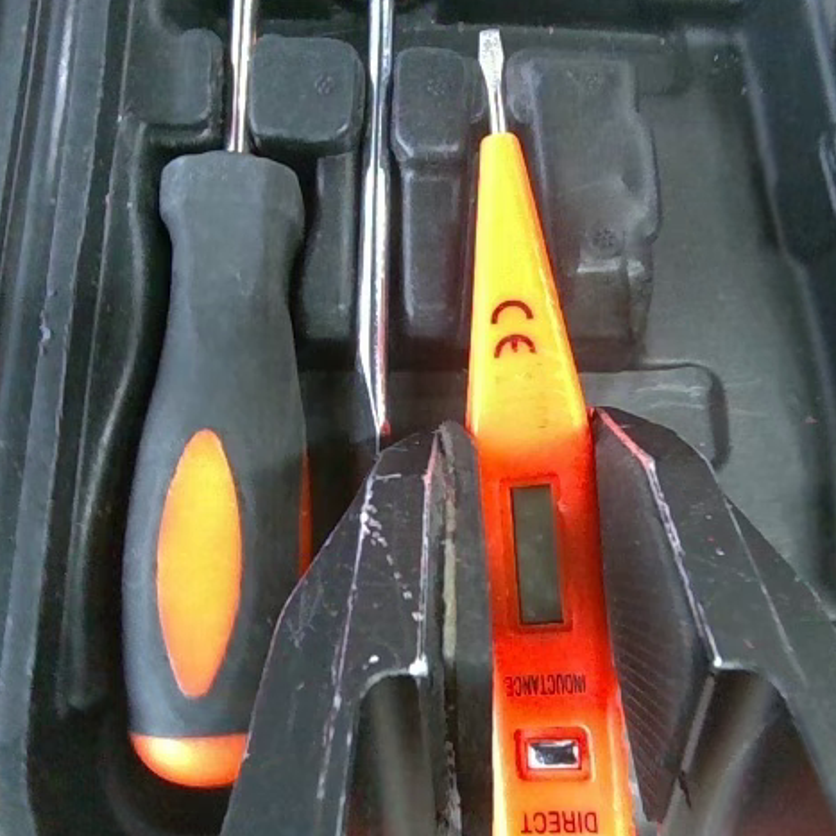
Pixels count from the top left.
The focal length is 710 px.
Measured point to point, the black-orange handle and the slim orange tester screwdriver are 4 cm apart.
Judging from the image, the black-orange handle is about 9 cm long.
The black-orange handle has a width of 2 cm.
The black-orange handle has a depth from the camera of 9 cm.
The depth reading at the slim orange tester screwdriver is 10 cm.
